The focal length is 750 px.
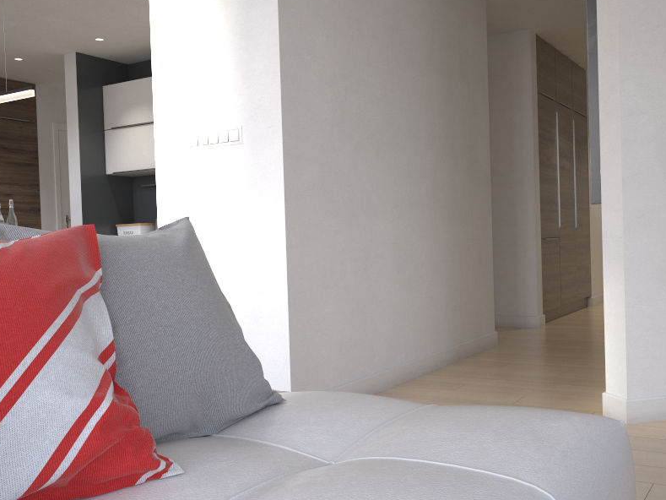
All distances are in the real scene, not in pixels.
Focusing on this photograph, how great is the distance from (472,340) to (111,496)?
4083 mm

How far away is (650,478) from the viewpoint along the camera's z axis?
2369 mm

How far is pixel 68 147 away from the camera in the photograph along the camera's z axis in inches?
260

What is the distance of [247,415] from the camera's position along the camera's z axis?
5.04 ft

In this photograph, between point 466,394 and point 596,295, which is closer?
point 466,394

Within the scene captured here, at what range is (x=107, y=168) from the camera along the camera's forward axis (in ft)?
22.2

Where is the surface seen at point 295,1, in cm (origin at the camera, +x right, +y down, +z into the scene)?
(-17, -109, 330)

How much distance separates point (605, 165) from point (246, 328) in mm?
1698

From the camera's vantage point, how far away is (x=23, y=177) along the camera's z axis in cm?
761

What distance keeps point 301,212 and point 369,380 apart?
1.00 m

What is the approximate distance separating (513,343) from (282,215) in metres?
2.82

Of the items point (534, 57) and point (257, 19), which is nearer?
point (257, 19)

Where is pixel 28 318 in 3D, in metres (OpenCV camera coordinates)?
(-0.44, 0.10, 1.08)

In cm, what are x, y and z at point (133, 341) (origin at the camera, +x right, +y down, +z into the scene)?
(-35, 16, 132)

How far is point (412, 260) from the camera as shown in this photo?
4.25 m

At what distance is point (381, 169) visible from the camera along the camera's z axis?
3961mm

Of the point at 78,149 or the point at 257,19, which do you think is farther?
the point at 78,149

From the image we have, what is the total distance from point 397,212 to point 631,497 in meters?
2.75

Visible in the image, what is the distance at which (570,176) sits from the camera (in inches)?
286

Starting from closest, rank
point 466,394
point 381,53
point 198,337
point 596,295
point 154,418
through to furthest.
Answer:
point 154,418, point 198,337, point 466,394, point 381,53, point 596,295

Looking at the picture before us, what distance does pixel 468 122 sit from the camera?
503 cm

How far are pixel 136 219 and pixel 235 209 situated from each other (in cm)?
396

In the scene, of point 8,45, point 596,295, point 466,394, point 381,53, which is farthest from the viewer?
point 596,295
